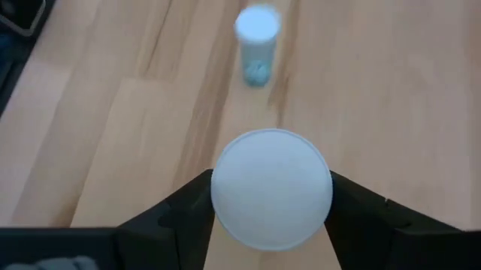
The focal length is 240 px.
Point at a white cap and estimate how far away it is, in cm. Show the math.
Position in the image: (271, 187)
Edge pixels: (272, 129), (272, 250)
Apparent size = 250 − 129 = 121 px
Actual size ≈ 4.4 cm
Distance from the camera = focal length × actual size ÷ apparent size = 240 × 4.4 ÷ 121 = 8.7 cm
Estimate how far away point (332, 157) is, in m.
0.182
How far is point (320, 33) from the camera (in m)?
0.209
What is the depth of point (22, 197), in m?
0.184
